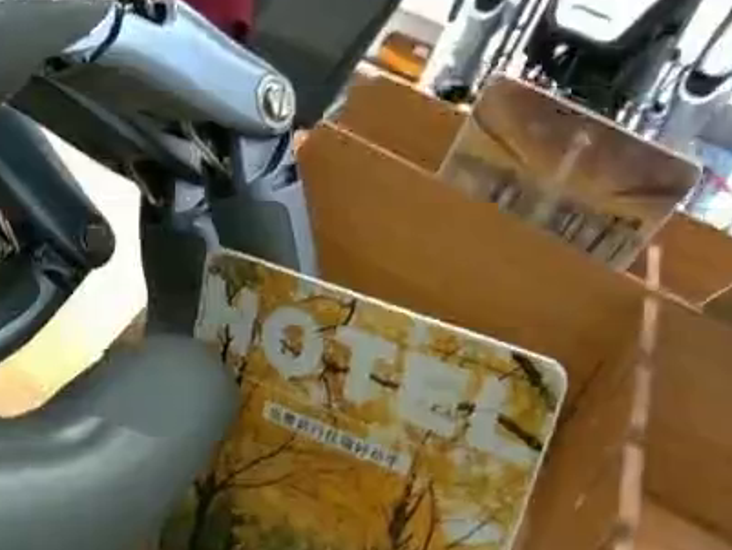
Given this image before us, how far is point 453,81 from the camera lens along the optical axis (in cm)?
178.9

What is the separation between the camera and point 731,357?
0.189m

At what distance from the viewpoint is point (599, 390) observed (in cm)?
18.9

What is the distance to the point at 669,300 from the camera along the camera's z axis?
0.190m

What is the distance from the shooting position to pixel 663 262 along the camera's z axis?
8.51 inches
